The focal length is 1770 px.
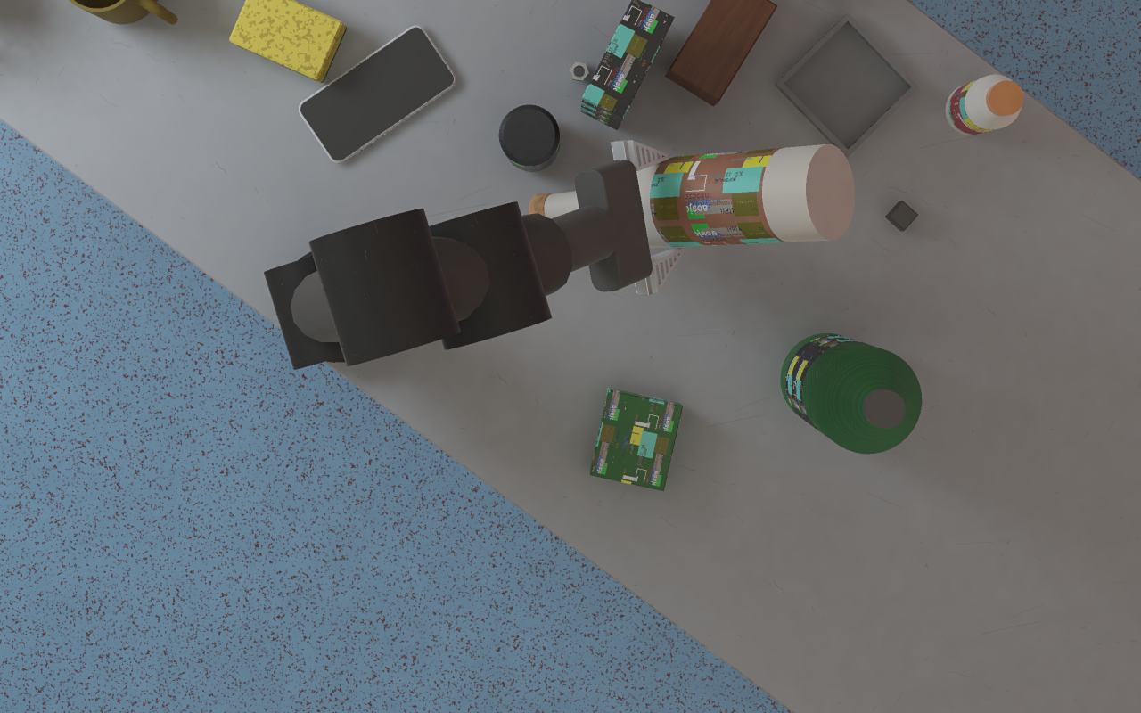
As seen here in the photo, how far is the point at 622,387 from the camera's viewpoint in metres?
1.685

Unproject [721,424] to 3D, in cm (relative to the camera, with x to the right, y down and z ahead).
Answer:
(14.4, 6.5, 168.7)

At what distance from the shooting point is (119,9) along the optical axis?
1585mm

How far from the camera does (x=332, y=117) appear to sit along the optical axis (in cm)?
165.9

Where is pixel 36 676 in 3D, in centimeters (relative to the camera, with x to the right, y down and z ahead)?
(-71.5, 42.7, 236.9)

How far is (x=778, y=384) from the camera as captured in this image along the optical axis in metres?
1.685

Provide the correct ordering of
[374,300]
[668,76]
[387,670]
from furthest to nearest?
[387,670], [668,76], [374,300]

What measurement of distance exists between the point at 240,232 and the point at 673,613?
0.549 metres

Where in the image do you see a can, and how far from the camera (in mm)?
(529, 137), 1536 mm

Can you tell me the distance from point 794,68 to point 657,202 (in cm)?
27.2

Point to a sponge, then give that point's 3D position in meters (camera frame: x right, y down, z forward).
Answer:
[290, 36], at (-0.257, -0.294, 1.626)

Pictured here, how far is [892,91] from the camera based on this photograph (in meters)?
1.665

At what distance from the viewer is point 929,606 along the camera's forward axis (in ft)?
5.574

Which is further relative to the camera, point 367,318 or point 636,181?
point 636,181

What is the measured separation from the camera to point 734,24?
1.600m

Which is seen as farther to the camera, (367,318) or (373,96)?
(373,96)

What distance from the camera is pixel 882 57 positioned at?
5.420 ft

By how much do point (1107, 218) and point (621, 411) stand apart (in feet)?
1.625

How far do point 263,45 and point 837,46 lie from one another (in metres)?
0.534
